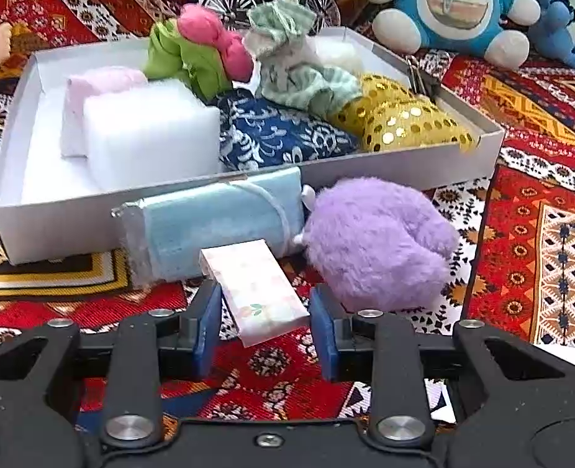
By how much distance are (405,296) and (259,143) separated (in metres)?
0.110

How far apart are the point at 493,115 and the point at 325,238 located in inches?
10.40

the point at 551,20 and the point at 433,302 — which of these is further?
the point at 551,20

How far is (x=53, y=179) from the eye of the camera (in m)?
0.248

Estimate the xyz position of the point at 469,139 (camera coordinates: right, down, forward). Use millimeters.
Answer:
(116, -58, 275)

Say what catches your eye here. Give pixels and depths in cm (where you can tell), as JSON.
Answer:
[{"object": "blue mask pack", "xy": [216, 220], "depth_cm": 20.2}, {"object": "white tray", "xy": [23, 219], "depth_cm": 18.3}, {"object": "purple plush", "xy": [376, 247], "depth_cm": 18.8}, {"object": "floral tissue pack", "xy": [254, 289]}]

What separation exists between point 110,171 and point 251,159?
7.1 cm

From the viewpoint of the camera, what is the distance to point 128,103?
0.759ft

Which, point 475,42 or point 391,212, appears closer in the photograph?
point 391,212

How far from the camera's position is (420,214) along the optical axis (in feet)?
0.696

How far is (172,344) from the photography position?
10.1 centimetres

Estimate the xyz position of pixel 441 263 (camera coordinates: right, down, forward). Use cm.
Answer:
(6.6, 1.4, 19.2)

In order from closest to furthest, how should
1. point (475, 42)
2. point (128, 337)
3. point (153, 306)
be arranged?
1. point (128, 337)
2. point (153, 306)
3. point (475, 42)

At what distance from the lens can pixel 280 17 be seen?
0.251m

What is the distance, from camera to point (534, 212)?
0.266 m

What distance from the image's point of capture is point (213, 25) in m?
0.267

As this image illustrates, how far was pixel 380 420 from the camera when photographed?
66 mm

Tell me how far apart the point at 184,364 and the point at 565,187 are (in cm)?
30.6
